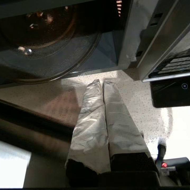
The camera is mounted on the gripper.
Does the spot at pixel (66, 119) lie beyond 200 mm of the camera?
Yep
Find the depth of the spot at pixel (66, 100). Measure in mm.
~389 mm
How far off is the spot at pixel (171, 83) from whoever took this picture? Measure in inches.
~15.0 in
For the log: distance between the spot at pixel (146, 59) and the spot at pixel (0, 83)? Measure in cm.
~30.5 cm
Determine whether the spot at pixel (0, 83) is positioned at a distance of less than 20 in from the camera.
Yep
